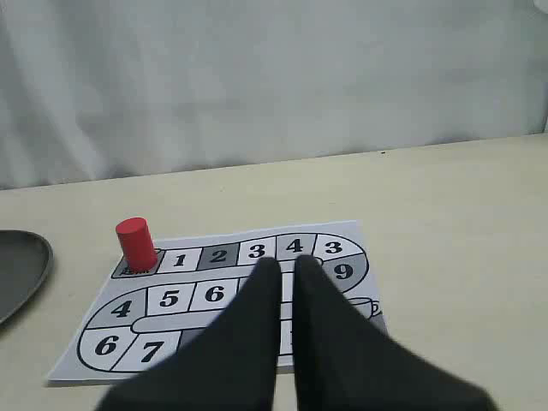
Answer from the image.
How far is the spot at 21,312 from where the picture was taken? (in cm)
46 centimeters.
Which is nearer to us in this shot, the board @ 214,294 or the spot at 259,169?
The board @ 214,294.
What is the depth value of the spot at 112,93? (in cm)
I'd say 68 centimeters.
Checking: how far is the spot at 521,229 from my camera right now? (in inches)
19 inches or so.
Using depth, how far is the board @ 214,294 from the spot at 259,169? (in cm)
They're about 31 centimeters apart.
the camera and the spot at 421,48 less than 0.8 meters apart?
Yes.
